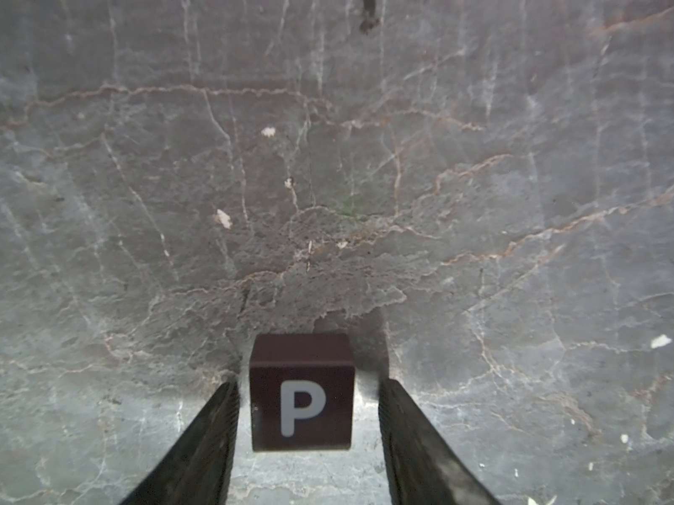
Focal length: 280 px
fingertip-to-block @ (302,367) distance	1.0in.
